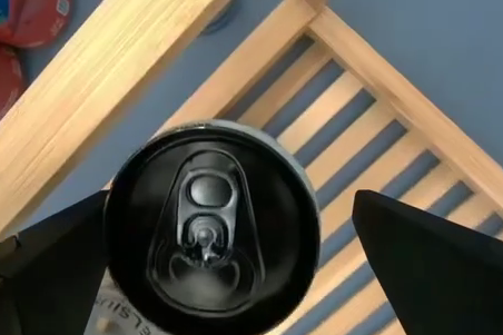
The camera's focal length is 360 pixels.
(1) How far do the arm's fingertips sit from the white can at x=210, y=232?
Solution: Approximately 2.7cm.
